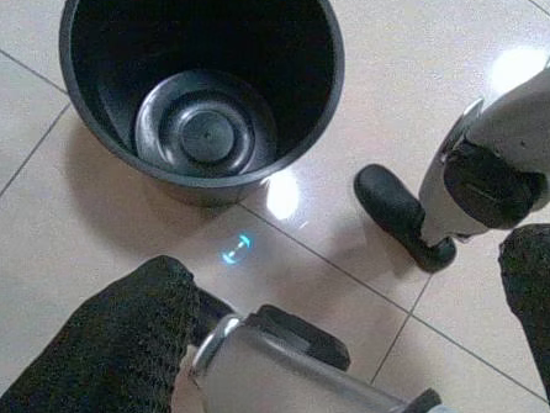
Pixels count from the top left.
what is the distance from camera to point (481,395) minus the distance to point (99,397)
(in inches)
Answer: 24.3
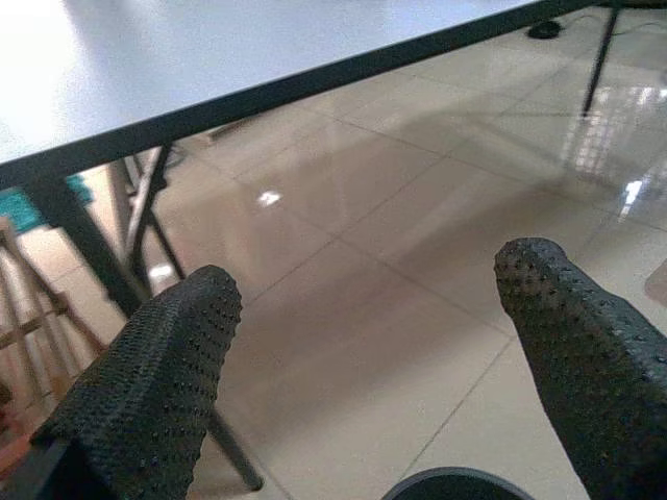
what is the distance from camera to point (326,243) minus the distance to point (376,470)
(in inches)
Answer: 15.9
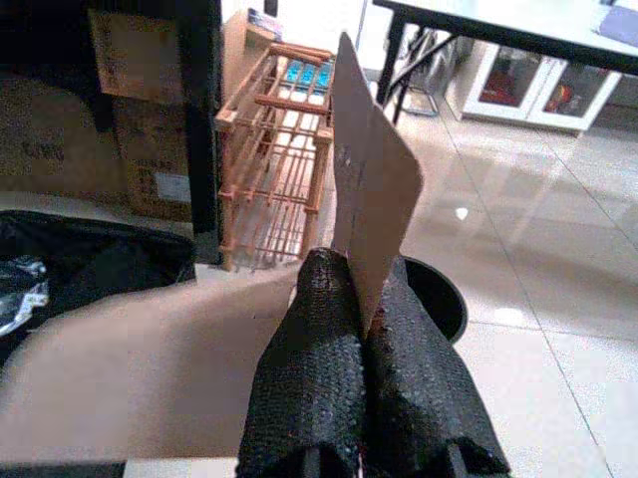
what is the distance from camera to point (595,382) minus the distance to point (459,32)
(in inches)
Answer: 8.7
